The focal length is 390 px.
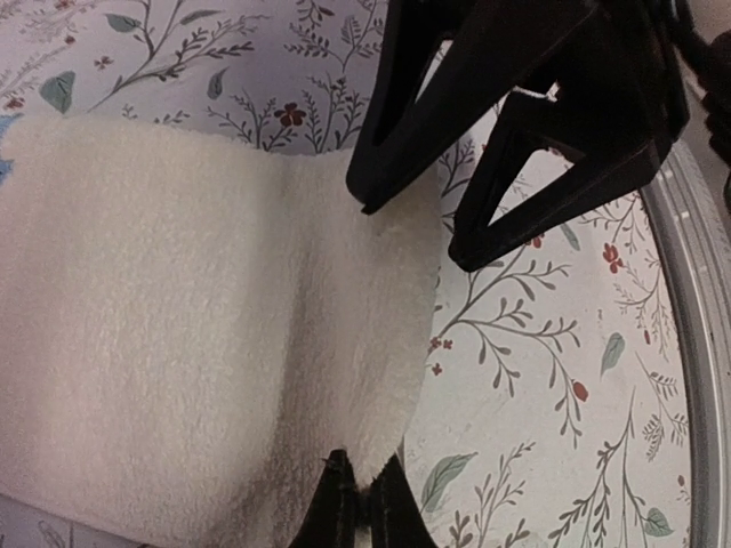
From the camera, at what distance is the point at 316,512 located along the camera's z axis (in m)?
0.064

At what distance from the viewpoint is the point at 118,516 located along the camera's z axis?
7.9 centimetres

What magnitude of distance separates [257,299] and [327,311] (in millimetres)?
22

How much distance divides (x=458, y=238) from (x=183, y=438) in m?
0.109

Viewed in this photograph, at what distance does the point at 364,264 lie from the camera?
110 mm

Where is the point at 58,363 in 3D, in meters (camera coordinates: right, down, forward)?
(-0.088, 0.028, 0.087)

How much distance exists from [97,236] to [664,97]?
18.3cm

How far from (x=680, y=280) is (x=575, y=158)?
0.180 meters

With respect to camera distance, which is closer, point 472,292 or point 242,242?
point 242,242

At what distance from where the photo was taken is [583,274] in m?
0.174

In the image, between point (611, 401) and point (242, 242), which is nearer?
point (242, 242)

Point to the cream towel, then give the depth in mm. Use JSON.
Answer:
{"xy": [194, 332], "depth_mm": 104}

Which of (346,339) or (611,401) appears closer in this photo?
(346,339)

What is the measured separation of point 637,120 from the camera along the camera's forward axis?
0.091 m

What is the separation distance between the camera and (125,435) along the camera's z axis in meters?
0.087

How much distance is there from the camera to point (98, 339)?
0.093 meters

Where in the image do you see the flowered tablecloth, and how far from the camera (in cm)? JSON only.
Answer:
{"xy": [537, 376], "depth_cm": 14.2}

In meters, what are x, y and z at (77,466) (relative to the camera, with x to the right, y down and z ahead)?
(-0.080, 0.055, 0.079)

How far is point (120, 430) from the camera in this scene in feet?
0.284
